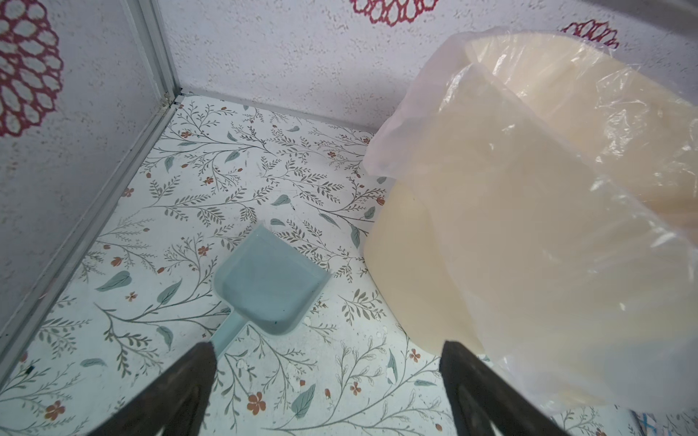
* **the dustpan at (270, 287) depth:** 31 cm
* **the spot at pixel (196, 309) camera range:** 29 cm
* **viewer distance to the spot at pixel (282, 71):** 49 cm
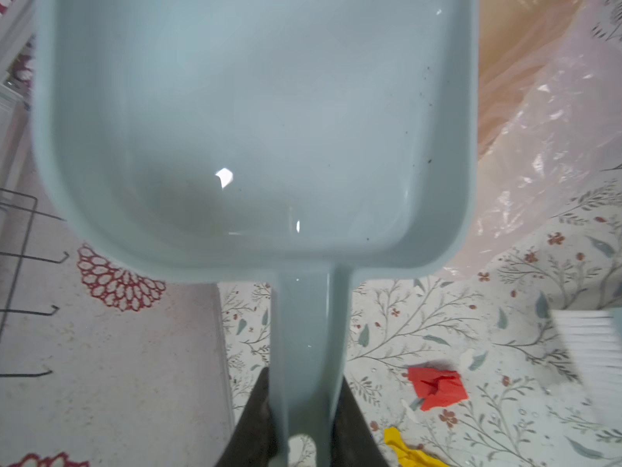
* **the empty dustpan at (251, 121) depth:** 8 cm
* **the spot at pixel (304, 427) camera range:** 7 cm
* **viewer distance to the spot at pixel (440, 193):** 10 cm
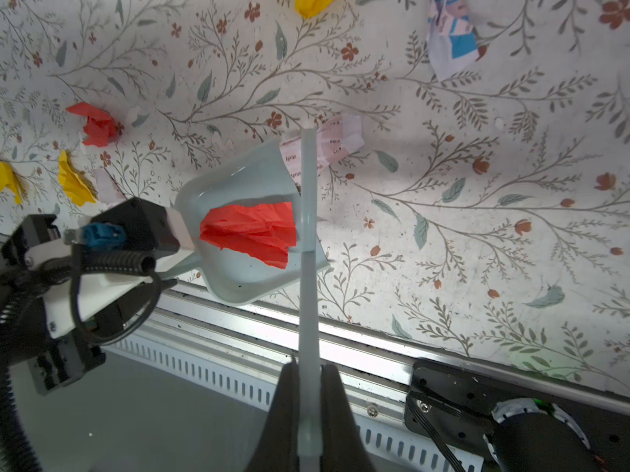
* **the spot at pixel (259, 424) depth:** 34 cm
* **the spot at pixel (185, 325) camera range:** 35 cm
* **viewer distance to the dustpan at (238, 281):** 28 cm
